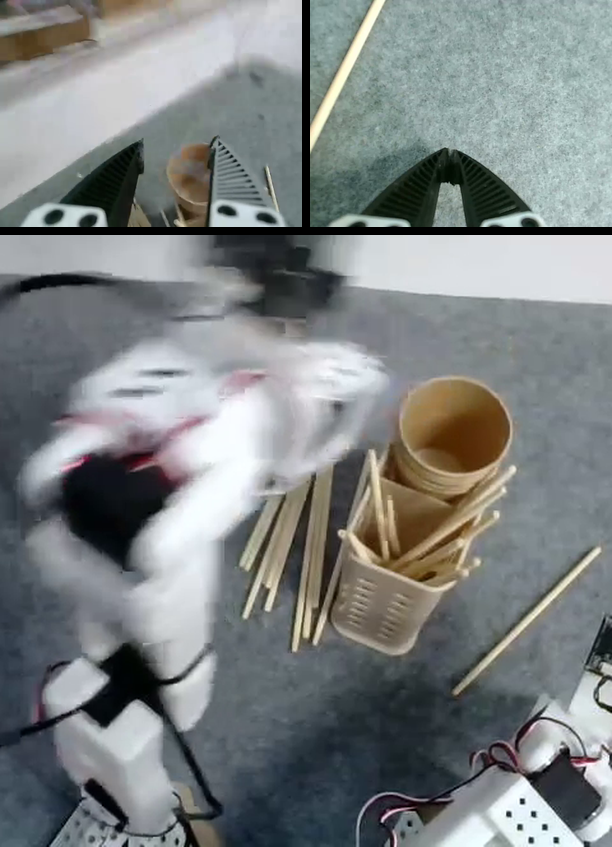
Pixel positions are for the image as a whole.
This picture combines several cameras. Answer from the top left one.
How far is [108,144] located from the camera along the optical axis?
536 mm

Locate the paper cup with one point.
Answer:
(189, 177)

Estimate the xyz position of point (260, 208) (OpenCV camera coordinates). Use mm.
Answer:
(38, 33, 73)

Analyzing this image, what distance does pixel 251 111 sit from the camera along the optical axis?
1.768 ft

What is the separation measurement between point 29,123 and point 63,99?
0.079m

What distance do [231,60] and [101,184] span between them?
2.203ft

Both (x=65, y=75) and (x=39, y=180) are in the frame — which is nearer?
(x=65, y=75)

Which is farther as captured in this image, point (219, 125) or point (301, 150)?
point (219, 125)

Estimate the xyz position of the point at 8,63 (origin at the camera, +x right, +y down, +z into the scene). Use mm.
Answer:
(-238, -82, 355)

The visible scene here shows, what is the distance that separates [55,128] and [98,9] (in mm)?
266

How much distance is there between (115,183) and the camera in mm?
97

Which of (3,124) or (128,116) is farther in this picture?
(128,116)

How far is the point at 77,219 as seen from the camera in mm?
72

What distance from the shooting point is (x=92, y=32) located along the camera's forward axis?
0.380 metres

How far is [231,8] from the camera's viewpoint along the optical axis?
0.561 metres

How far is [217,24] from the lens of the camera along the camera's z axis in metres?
0.564

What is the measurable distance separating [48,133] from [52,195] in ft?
0.441

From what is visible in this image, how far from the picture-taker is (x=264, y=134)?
0.481 m
